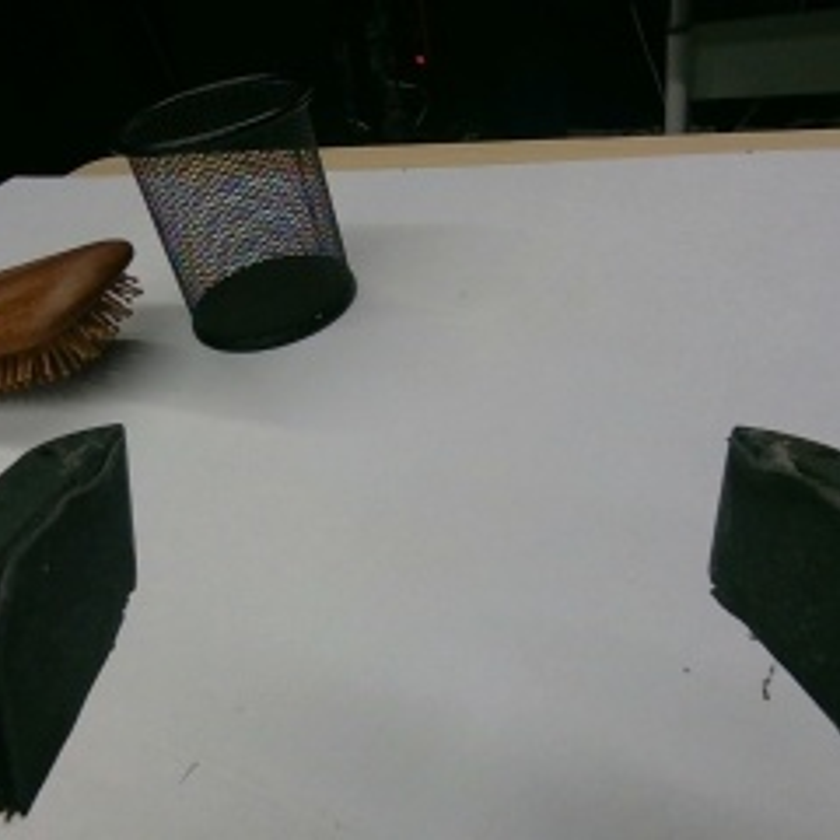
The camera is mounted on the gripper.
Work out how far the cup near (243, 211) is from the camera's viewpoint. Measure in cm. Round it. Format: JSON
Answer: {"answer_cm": 31}
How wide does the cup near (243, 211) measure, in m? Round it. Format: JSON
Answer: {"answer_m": 0.08}
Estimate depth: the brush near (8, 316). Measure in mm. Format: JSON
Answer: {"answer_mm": 341}
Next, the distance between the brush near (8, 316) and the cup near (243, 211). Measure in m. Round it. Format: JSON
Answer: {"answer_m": 0.12}
